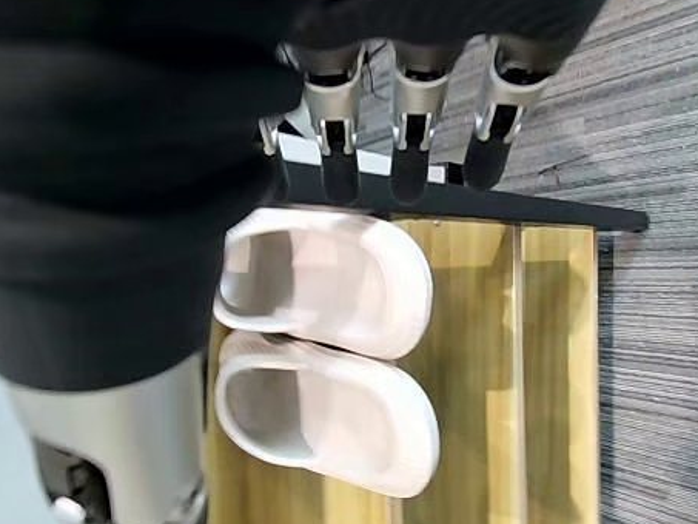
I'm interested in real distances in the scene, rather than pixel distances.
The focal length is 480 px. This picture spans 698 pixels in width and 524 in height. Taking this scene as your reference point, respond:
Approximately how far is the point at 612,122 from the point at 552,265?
0.208 m

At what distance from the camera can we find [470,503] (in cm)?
48.3

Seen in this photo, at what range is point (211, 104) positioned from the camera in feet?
0.162

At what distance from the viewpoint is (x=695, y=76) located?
1.925ft

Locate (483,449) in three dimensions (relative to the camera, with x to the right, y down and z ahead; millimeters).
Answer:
(131, 184, 473)

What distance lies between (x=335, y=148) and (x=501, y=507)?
0.443 meters

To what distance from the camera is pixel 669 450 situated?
0.602 meters

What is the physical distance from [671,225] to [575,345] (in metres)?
0.181

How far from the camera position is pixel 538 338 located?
60.6 centimetres

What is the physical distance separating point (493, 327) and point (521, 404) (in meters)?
0.078

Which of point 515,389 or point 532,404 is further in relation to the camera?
point 532,404

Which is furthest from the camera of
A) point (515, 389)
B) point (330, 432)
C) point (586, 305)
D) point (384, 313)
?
point (586, 305)

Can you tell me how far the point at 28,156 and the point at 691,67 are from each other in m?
0.720

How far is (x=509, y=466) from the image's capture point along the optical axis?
0.459m

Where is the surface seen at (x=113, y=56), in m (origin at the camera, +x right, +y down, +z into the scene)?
(-0.020, -0.017, 0.040)

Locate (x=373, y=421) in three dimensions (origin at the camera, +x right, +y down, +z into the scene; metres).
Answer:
(0.017, 0.107, 0.319)

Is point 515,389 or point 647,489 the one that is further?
point 647,489

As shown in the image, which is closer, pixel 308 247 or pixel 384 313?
pixel 384 313

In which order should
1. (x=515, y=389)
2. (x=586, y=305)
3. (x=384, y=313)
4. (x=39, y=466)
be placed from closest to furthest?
(x=39, y=466)
(x=384, y=313)
(x=515, y=389)
(x=586, y=305)

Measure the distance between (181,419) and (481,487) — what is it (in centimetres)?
48.6

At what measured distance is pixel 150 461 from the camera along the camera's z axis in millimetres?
59

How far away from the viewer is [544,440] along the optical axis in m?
0.605

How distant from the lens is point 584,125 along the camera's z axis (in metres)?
0.674
